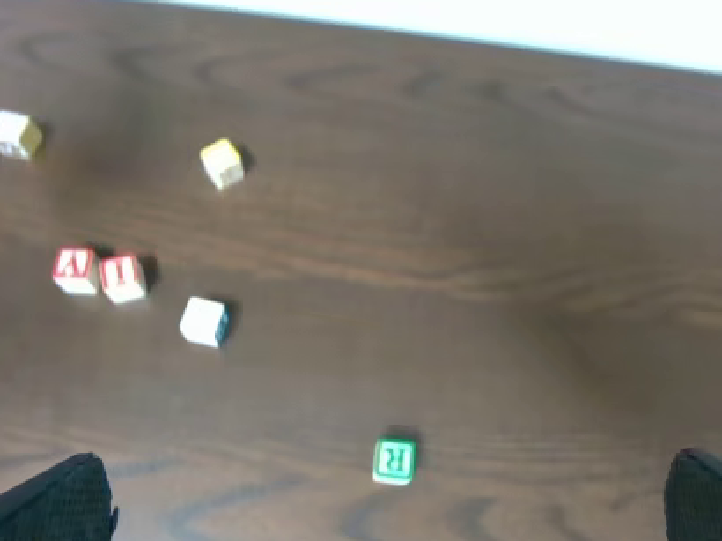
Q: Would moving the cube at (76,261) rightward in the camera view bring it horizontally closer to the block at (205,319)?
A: Yes
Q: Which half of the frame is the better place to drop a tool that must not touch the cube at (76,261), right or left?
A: Right
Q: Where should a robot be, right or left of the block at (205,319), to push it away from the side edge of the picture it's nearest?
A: Left
